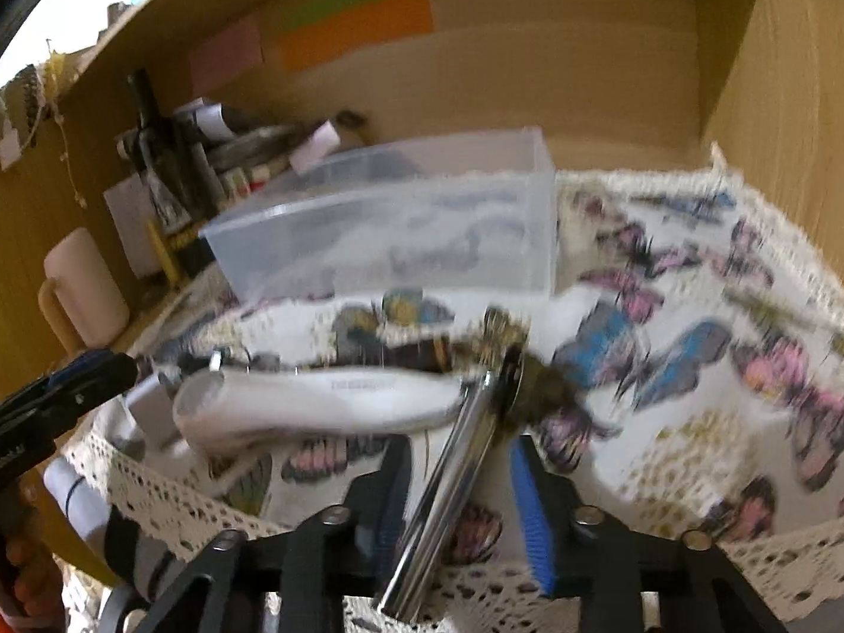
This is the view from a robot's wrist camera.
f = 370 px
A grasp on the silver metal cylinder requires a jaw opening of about 1.5 centimeters.
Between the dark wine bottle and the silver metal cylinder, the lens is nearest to the silver metal cylinder.
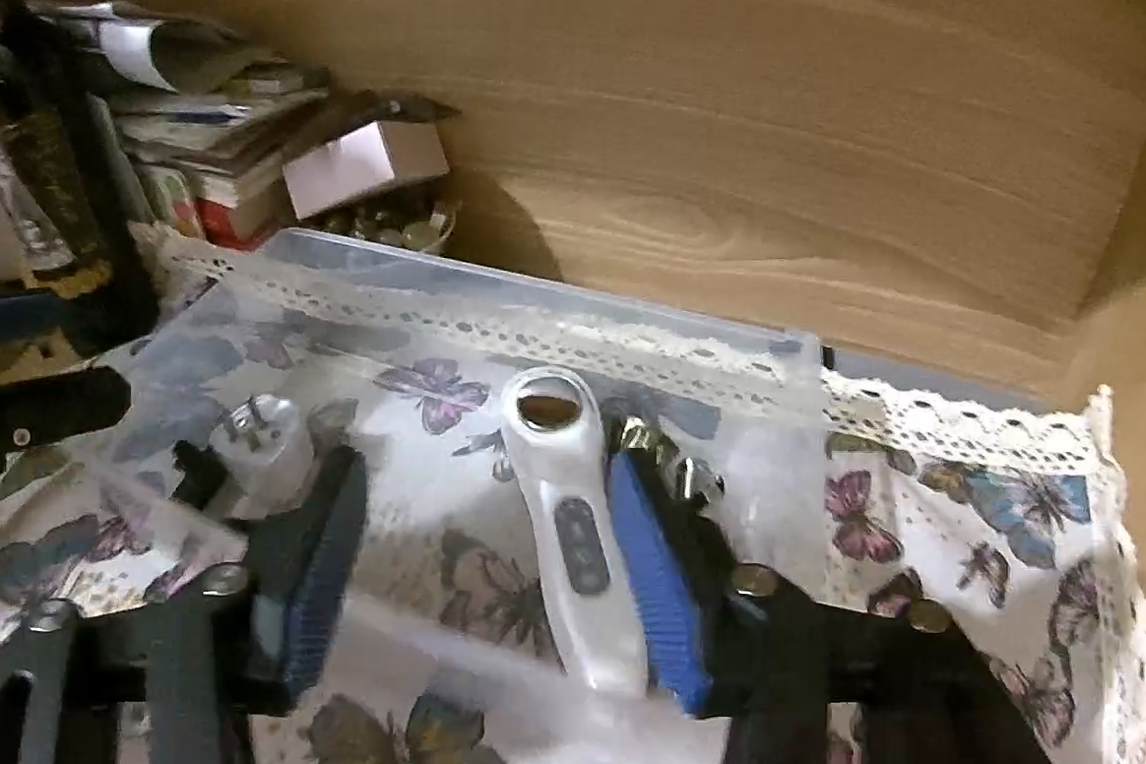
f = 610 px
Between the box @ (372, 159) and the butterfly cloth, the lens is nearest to the butterfly cloth.
